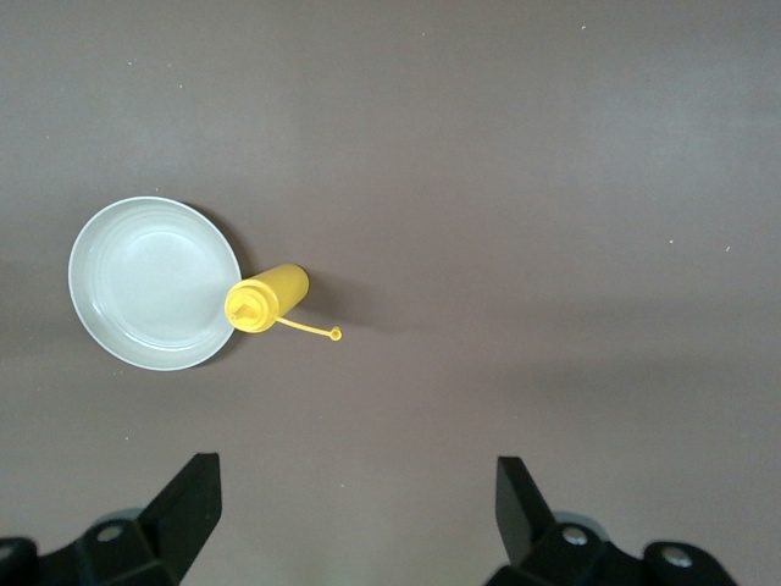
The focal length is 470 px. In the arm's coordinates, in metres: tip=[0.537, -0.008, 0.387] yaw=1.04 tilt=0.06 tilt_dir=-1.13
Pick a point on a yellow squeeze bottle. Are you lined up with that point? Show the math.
Yellow squeeze bottle: at (259, 302)
Where the gripper would land: (391, 292)
Gap right in the image ≈ -0.107 m
Gap up in the image ≈ 0.016 m (measured in the arm's xy plane; from this camera angle, the point appears below the landing spot)
Image right, in the arm's axes = (cos(yaw), sin(yaw)) = (cos(1.04), sin(1.04)) = (0.506, 0.862)
Image up, in the arm's axes = (-sin(yaw), cos(yaw)) = (-0.862, 0.506)
Move = gap right × image right + gap up × image up = -0.107 × (0.506, 0.862) + 0.016 × (-0.862, 0.506) = (-0.068, -0.084) m
Target = tip + move = (0.537, -0.008) + (-0.068, -0.084) = (0.469, -0.092) m
Length of the move = √((-0.068)² + (-0.084)²) = 0.108 m
Lined up (within 0.02 m)? 0.108 ≥ 0.02, so no
